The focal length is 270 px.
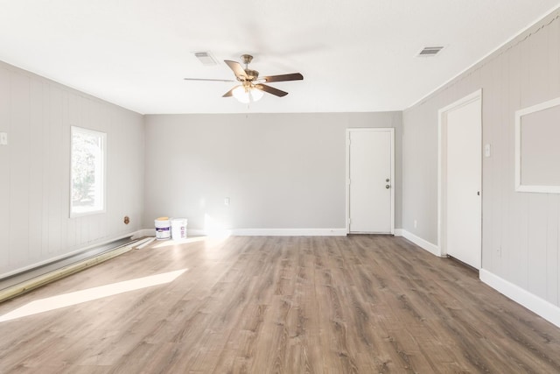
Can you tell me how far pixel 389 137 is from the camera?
212 inches

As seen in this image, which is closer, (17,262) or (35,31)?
(35,31)

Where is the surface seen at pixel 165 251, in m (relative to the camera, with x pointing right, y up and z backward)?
(-1.84, -1.04, -4.31)

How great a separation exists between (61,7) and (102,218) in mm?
3383

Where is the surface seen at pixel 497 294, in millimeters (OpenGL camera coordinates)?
(2156, -1067, -2656)

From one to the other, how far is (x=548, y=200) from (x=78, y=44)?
179 inches

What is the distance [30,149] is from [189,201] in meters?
2.65

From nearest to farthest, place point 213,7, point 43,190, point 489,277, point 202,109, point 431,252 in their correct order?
point 213,7
point 489,277
point 43,190
point 431,252
point 202,109

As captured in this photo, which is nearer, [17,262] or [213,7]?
[213,7]

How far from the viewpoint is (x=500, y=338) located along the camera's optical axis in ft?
6.28

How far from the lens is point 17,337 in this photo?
1.93 meters

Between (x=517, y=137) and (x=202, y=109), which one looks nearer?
(x=517, y=137)

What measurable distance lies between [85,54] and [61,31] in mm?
473

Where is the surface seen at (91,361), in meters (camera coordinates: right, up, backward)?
(-1.18, -1.09, -1.68)

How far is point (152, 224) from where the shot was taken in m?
5.57

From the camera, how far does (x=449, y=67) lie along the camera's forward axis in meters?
3.24

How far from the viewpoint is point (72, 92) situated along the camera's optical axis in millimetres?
3945

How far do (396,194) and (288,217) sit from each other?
2.22 meters

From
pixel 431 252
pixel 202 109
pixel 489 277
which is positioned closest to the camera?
pixel 489 277

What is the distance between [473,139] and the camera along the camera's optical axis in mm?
3334

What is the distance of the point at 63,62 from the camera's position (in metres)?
3.13

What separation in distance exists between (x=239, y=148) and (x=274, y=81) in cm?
282

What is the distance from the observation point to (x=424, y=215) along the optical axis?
446cm
